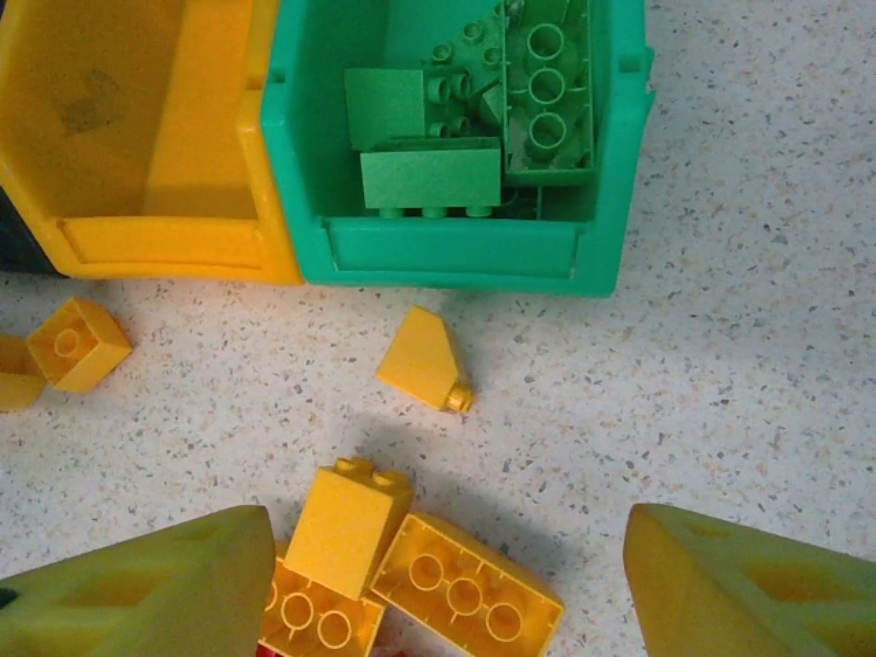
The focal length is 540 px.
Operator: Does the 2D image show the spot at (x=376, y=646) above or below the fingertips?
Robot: Below
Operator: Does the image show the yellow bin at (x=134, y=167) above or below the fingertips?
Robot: Above
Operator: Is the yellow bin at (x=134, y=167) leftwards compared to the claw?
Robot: Yes
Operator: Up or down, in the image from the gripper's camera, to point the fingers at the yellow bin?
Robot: Up
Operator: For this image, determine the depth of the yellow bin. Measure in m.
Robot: About 0.266 meters
